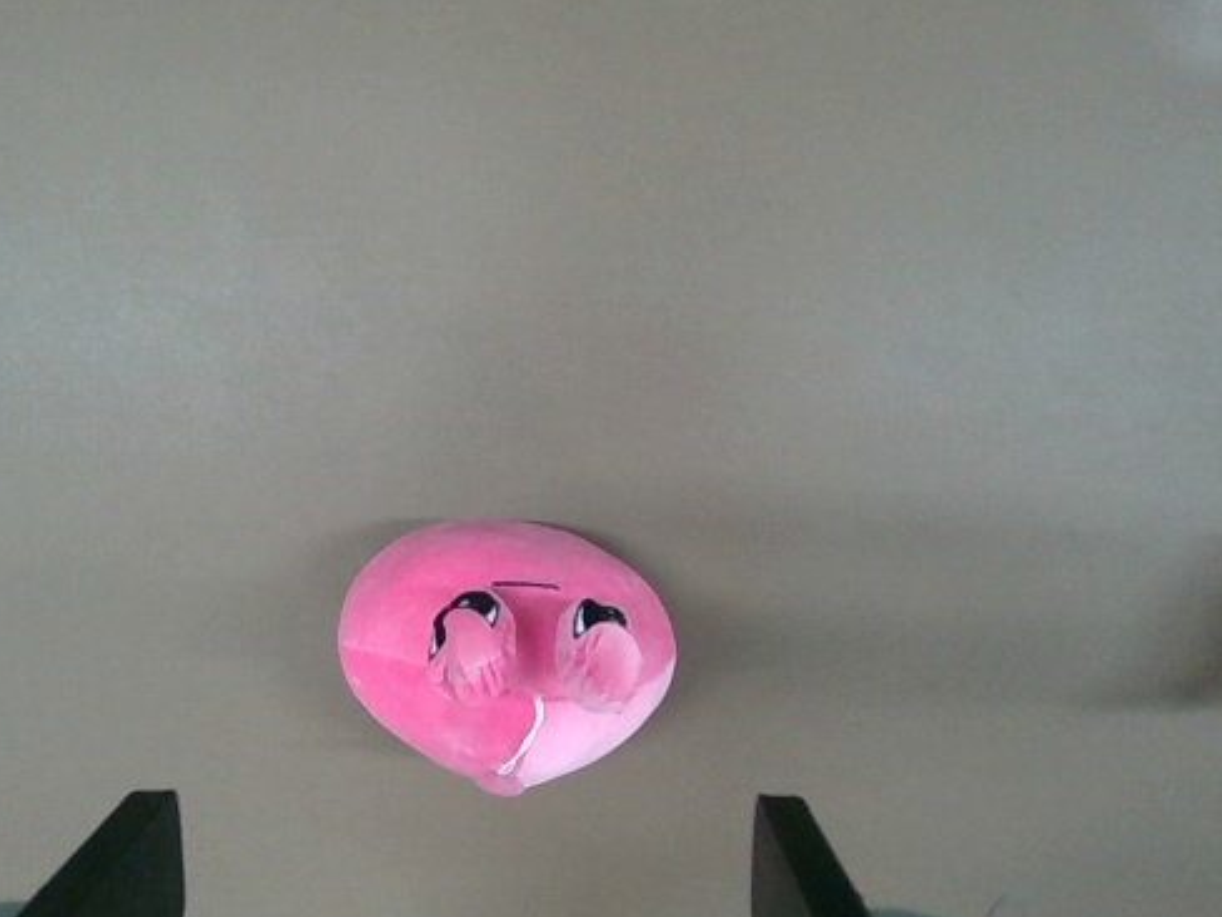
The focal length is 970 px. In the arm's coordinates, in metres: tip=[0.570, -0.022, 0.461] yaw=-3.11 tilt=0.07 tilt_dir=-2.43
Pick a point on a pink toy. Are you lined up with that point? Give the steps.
Pink toy: pixel (502, 645)
Spot straight below the gripper: (477, 574)
Offset right in the picture: about 0.011 m
Offset up in the picture: about -0.024 m
Picture right, in the arm's axes = (cos(yaw), sin(yaw)) = (cos(-3.11), sin(-3.11)) = (-1.000, -0.032)
Picture up, in the arm's axes = (-sin(yaw), cos(yaw)) = (0.032, -1.000)
Move = offset right * picture right + offset up * picture up = 0.011 * (-1.000, -0.032) + (-0.024) * (0.032, -1.000) = (-0.012, 0.024) m
Target = tip + move = (0.570, -0.022) + (-0.012, 0.024) = (0.558, 0.002) m
Length of the move = sqrt((-0.012)^2 + 0.024^2) = 0.027 m
Lined up (within 0.02 m)? 0.027 >= 0.02, so no
